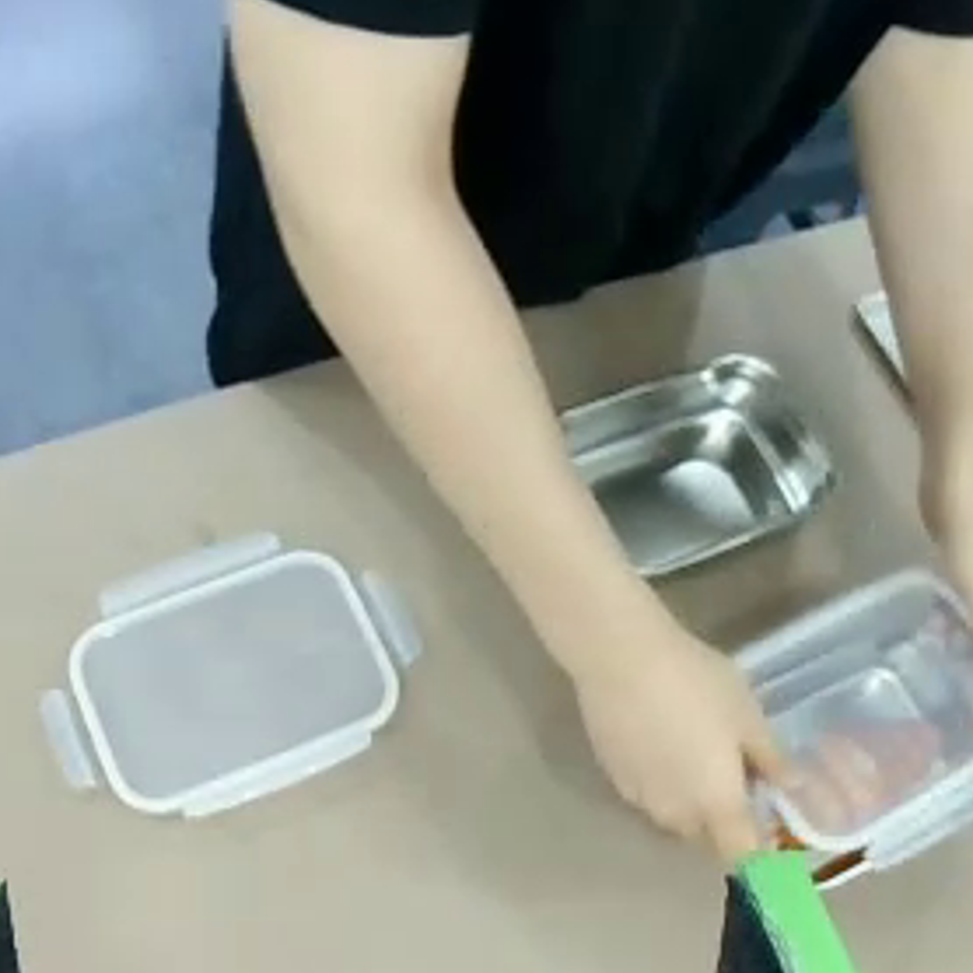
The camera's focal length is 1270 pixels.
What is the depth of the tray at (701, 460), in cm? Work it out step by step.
True size ≈ 12.6 cm
Edges: (670, 379), (736, 548)
Size in pixels = √((736 − 670)² + (548 − 379)²) = 181 px
Depth = focal length × true size ÷ size in pixels = 1270 × 12.6 ÷ 181 = 88.4 cm
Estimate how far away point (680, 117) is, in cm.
69.6
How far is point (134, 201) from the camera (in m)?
2.092
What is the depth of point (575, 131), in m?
0.671
